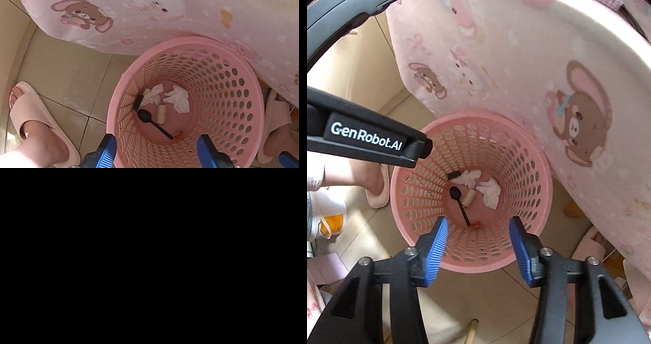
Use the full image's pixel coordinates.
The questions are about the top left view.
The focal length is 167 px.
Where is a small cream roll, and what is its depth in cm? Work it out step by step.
Location: (162, 114)
Endpoints: (161, 104), (161, 125)
Span in the image = 125 - 104 = 21 px
Physical span ≈ 5.3 cm
Distance from the camera = focal length × physical span / span in the image = 167 × 5.3 / 21 = 42.1 cm
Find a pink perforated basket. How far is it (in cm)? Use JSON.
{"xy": [225, 86], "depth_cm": 29.7}
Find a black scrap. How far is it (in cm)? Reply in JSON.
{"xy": [138, 101], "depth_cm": 40.3}
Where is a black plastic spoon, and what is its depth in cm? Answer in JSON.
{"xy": [148, 119], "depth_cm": 41.7}
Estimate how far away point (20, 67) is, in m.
0.351
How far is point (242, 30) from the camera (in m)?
0.117
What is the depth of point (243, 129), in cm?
26.8
